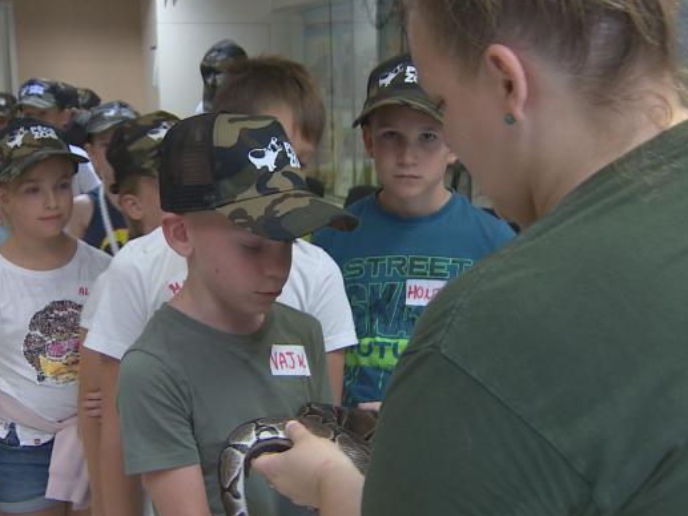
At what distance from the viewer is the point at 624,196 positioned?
2.42 ft

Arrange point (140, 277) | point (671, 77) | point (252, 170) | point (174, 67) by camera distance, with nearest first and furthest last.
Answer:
point (671, 77), point (252, 170), point (140, 277), point (174, 67)

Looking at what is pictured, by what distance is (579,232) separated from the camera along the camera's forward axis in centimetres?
71

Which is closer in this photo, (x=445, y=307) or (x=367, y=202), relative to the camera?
(x=445, y=307)

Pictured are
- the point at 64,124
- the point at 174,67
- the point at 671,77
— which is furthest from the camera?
the point at 174,67

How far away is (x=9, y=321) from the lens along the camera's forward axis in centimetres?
214

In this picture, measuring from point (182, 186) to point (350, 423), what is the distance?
0.54 metres

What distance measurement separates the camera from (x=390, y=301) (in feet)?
7.06

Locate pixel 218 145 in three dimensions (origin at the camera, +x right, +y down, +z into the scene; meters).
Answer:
(-0.23, -0.21, 1.43)

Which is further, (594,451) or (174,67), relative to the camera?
(174,67)

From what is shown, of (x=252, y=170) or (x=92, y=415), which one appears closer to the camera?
(x=252, y=170)

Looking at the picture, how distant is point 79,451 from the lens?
2.13m

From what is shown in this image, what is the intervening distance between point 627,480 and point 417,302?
1.48 m

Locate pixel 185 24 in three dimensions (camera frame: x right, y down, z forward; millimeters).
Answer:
(-1483, -2186, 7207)

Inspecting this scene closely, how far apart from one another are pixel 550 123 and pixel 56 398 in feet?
5.85

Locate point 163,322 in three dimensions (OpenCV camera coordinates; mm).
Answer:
(-338, 120, 1432)

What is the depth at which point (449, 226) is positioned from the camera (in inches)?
87.6

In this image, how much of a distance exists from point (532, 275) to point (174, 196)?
91 centimetres

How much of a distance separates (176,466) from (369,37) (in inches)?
161

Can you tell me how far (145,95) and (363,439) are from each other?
28.6ft

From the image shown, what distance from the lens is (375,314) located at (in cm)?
216

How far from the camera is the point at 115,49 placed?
9393 mm

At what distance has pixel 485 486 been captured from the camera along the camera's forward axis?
0.68 m
